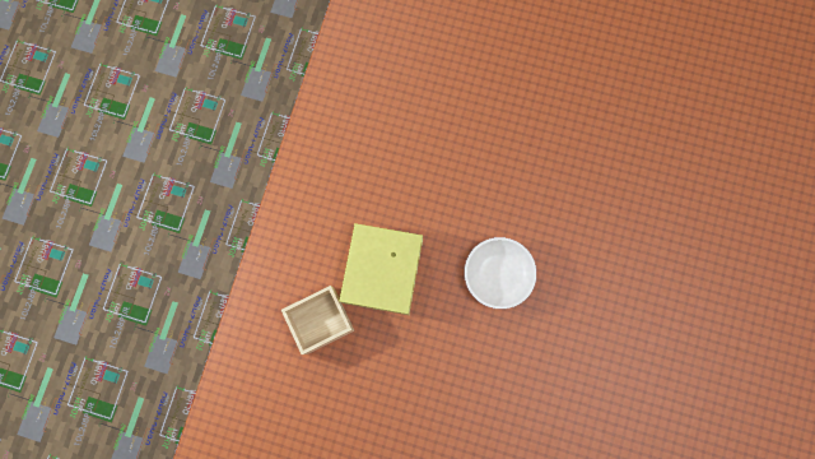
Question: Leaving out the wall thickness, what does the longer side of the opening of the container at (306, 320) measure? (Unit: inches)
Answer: About 2.5 in.

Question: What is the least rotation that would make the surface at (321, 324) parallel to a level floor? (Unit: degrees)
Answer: About 0 degrees.

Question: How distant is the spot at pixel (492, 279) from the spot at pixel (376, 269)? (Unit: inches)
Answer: About 6.2 in.

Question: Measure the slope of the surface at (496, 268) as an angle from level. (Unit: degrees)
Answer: About 0 degrees.

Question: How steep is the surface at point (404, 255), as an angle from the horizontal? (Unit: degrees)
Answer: About 0 degrees.

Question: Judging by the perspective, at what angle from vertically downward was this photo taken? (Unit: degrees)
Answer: About 10 degrees.

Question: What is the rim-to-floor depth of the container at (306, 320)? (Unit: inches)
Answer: About 1.3 in.

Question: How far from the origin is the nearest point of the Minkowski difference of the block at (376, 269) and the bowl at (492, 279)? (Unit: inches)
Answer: About 2.4 in.

